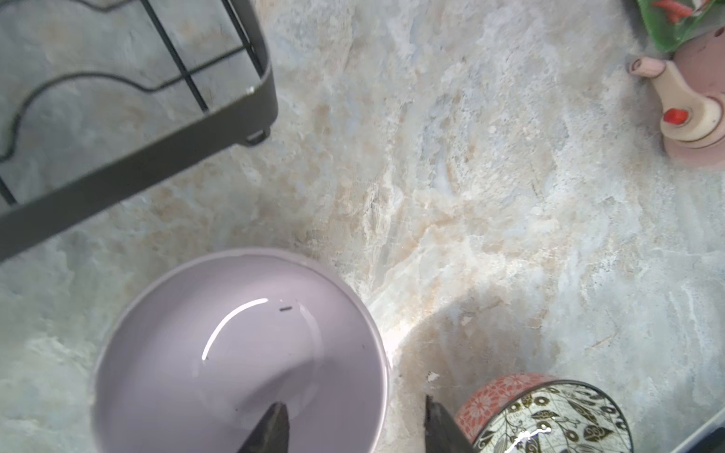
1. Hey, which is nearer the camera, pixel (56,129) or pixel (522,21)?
pixel (56,129)
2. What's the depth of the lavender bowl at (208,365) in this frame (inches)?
6.6 inches
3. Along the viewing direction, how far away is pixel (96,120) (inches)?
6.2 inches
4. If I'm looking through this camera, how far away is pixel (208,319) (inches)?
6.4 inches
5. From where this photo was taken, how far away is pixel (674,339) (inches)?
10.1 inches
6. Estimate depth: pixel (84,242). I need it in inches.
6.3 inches
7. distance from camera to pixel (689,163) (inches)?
9.0 inches
